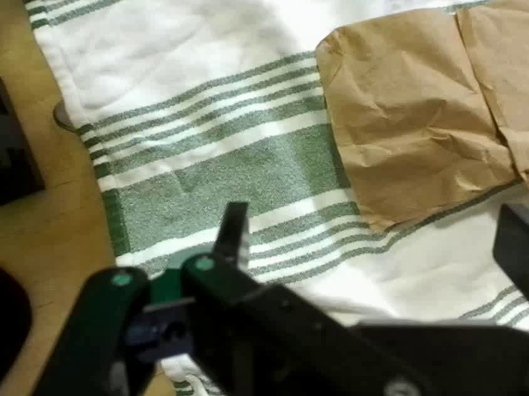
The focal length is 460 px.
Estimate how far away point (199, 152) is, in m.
0.38
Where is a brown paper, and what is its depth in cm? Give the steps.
Pixel: (424, 155)
Edge pixels: (376, 18), (444, 209)
Size in pixels = sqrt((444 - 376)**2 + (209 - 18)**2) = 203 px
Physical size ~ 15.7 cm
Distance = focal length * physical size / size in pixels = 460 * 15.7 / 203 = 35.6 cm
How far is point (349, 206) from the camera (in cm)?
38.4
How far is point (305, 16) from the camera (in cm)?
37.3
